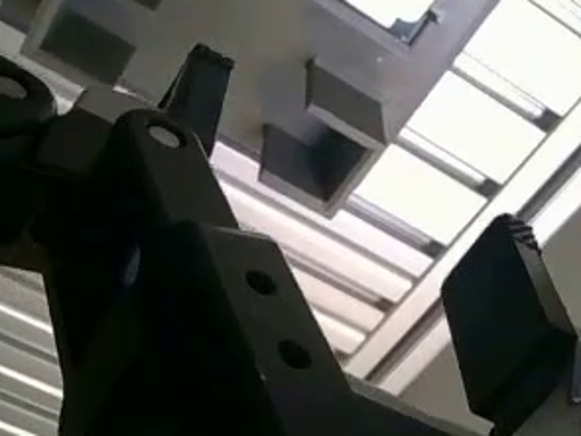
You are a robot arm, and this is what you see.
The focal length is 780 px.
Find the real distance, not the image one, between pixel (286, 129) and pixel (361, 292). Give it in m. 0.099 meters
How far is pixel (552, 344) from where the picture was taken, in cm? Around 12.1 centimeters.
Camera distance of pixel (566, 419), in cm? Pixel (566, 419) sits about 10.1 centimeters away.
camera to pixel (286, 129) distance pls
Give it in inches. Close to 12.6 inches.
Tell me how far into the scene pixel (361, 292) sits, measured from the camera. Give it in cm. The depth is 37.8 centimeters.
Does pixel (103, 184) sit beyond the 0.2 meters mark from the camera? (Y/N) N
